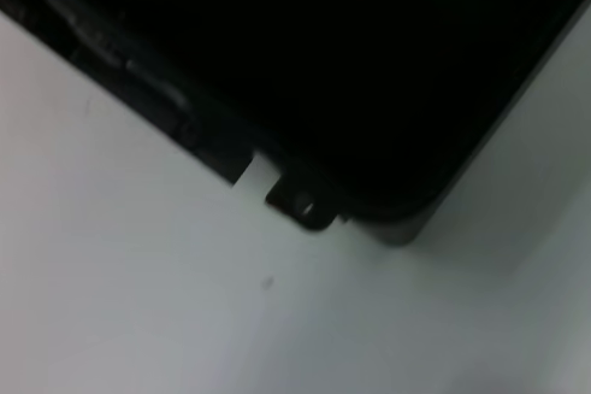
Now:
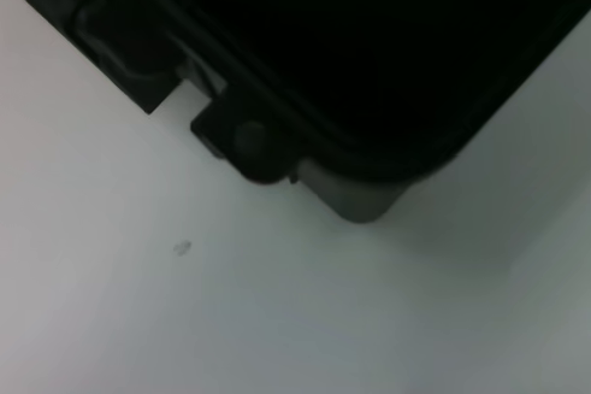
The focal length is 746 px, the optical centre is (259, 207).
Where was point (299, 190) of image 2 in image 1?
[348, 229]
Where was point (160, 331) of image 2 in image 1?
[258, 348]
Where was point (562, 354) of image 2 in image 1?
[569, 331]
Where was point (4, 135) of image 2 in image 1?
[125, 215]
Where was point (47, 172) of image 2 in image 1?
[160, 239]
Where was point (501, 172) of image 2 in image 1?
[502, 196]
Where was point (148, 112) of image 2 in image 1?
[230, 186]
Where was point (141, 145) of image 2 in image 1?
[226, 210]
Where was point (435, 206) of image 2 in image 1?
[454, 228]
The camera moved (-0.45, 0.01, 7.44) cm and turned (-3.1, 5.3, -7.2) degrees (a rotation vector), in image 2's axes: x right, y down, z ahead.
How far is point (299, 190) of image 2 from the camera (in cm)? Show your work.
Match in image 1: (348, 229)
Lens distortion: small
Without the rotation = (348, 229) rotated by (3.1, -5.3, 7.2) degrees = (278, 195)
Shift in x = 278 - 299 = -21 px
Pixels from centre = 278 - 259 = 19 px
Depth = (focal length * move right - pixels from centre * move ahead) / shift = (746 * (-0.45) - 19 * 7.44) / (-21) = (-335.7 - 141.36) / (-21) = -477.06 / (-21) = 22.7 cm
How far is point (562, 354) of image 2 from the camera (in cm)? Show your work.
Match in image 1: (569, 331)
Lens distortion: small
Without the rotation = (569, 331) rotated by (3.1, -5.3, 7.2) degrees = (474, 319)
Shift in x = 474 - 562 = -88 px
Pixels from centre = 474 - 259 = 215 px
Depth = (focal length * move right - pixels from centre * move ahead) / shift = (746 * (-0.45) - 215 * 7.44) / (-88) = (-335.7 - 1599.6) / (-88) = -1935.3 / (-88) = 22.0 cm
